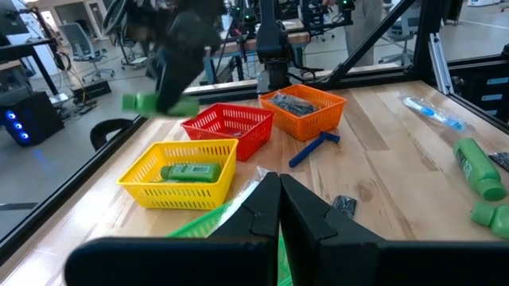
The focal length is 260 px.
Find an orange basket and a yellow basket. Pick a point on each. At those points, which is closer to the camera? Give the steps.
Orange basket: at (305, 127), depth: about 46.2 cm
Yellow basket: at (195, 195), depth: about 34.5 cm
Depths: 34.5 < 46.2
Closer to the camera: yellow basket
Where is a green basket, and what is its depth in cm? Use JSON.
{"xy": [199, 227], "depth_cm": 27.0}
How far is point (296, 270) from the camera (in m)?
0.078
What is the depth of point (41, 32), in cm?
344.8
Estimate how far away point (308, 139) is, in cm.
48.5
